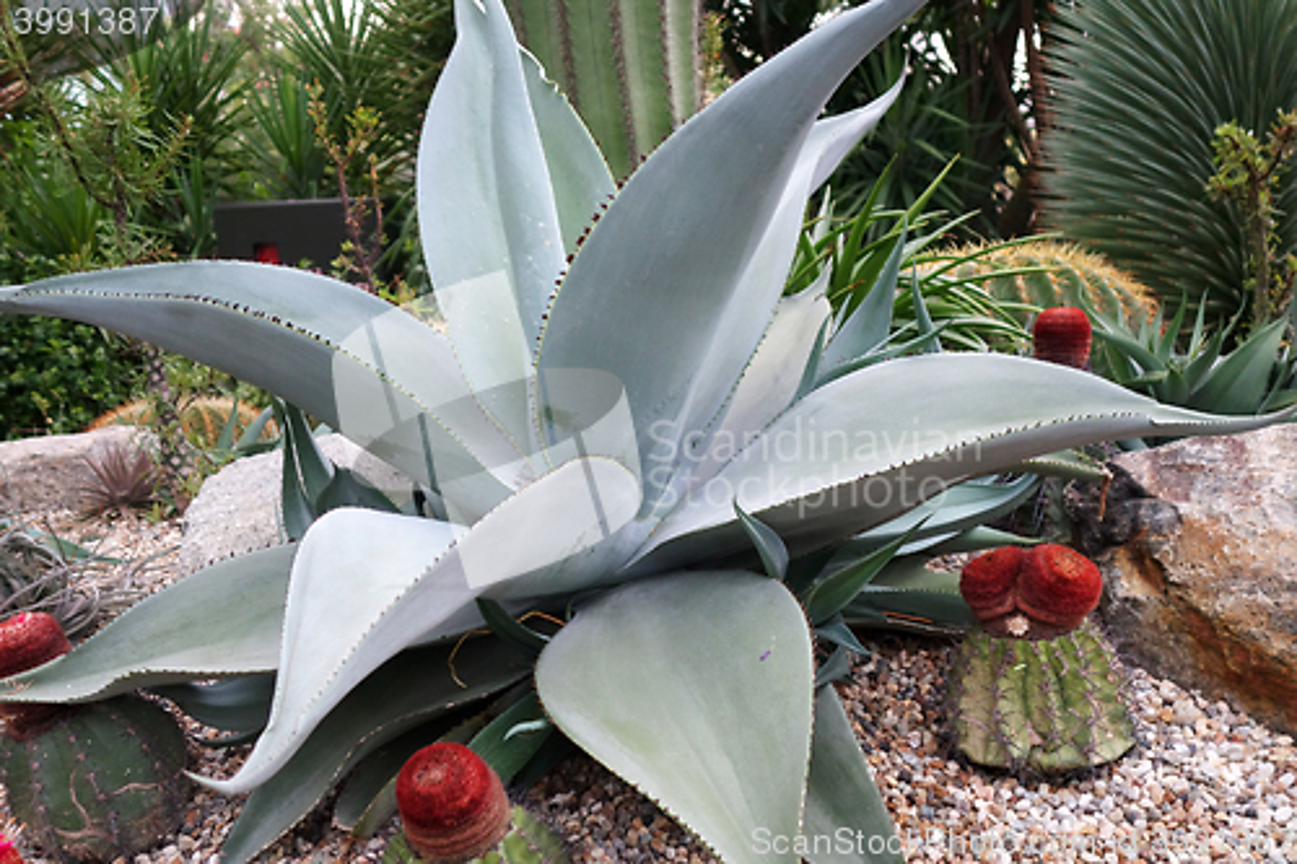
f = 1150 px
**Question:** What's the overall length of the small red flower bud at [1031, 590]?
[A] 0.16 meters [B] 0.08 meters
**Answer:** A

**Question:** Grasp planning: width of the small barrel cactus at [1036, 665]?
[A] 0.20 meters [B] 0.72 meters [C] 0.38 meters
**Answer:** A

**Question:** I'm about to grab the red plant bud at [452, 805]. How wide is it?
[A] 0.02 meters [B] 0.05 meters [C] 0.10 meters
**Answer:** C

